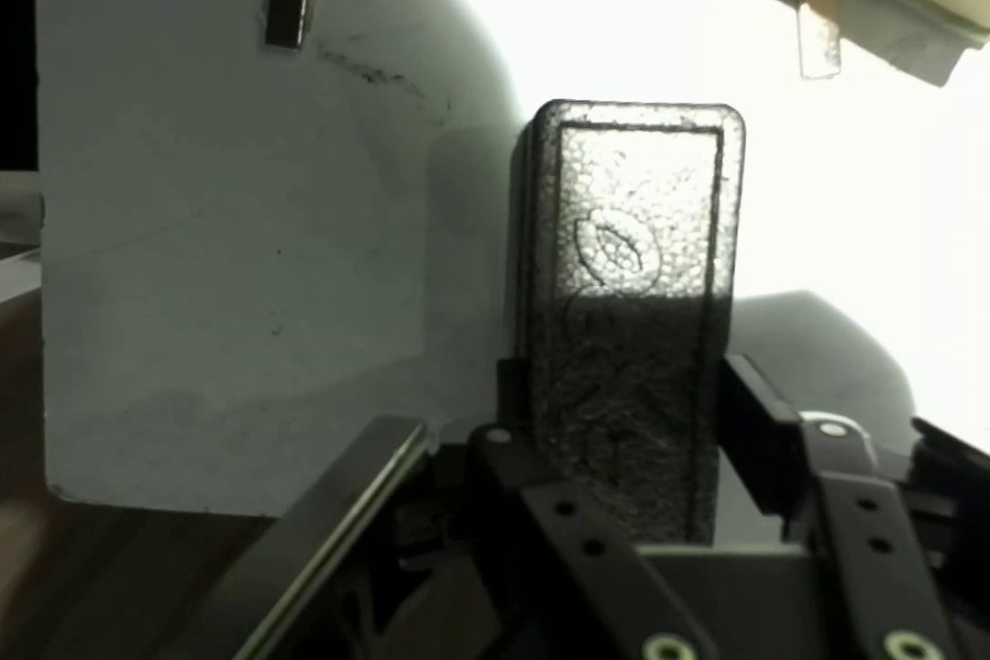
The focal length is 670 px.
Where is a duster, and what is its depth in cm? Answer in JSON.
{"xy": [635, 211], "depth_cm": 16.3}
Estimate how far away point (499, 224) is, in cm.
19.0
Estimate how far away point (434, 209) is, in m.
0.191
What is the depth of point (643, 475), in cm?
16.4
